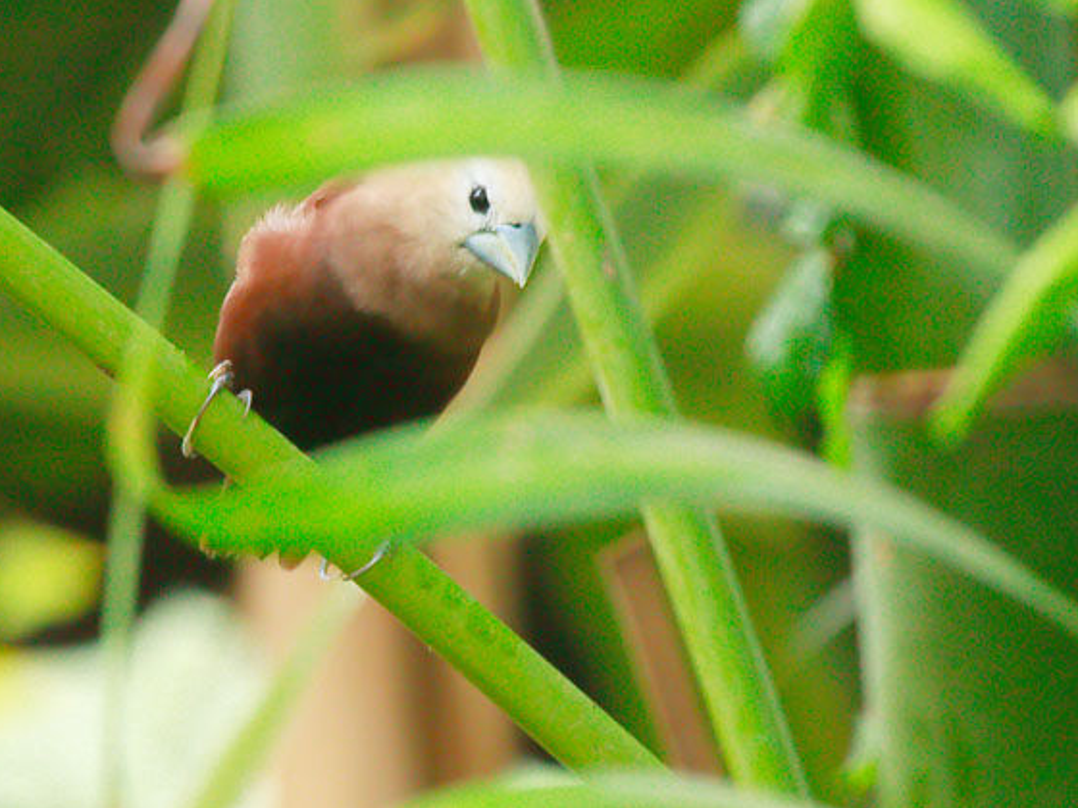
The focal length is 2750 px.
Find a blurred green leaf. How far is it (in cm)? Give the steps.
Position in the image: (570, 133)
Edges: (189, 139), (1009, 249)
Size in the image = sqrt((1009 - 189)^2 + (249 - 139)^2) = 827 px
True size ≈ 12.0 cm
Depth = focal length * true size / size in the image = 2750 * 12.0 / 827 = 39.9 cm
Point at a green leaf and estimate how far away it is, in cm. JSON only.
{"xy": [651, 472], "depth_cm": 40.3}
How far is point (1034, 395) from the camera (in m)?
0.550
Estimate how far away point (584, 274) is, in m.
0.527
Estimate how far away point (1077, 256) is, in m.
0.405
